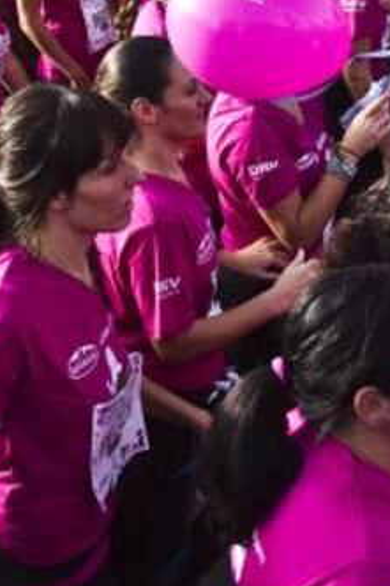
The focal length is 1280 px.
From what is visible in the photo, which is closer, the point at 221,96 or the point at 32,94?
the point at 32,94

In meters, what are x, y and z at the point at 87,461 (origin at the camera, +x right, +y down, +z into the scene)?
(-0.20, 0.32, 2.41)

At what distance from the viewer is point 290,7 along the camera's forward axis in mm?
3145

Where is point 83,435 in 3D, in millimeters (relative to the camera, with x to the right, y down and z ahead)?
(-206, 262, 2375)

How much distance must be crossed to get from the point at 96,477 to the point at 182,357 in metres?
0.52

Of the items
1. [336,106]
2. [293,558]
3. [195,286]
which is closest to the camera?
[293,558]

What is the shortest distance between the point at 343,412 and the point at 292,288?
1.05 m

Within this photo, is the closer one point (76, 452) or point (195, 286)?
point (76, 452)

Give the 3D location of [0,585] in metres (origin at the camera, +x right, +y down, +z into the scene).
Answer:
(-0.37, 0.55, 2.44)

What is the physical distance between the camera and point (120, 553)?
278 cm

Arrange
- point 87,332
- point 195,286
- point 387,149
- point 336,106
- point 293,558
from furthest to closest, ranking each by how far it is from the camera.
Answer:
point 336,106 → point 387,149 → point 195,286 → point 87,332 → point 293,558

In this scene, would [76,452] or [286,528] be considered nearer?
[286,528]

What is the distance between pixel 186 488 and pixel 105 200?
0.98 m

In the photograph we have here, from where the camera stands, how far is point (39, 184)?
7.71 feet

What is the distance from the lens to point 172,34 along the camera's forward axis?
3.25m

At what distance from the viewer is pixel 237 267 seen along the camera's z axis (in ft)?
10.8

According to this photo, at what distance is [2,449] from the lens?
2353 mm

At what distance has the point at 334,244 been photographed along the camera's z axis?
2.52 m

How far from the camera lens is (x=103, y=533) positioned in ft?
8.30

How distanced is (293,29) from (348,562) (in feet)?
5.95

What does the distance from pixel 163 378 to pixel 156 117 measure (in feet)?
1.99

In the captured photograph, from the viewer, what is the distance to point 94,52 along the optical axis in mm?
5169

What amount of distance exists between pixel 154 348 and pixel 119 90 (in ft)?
1.96
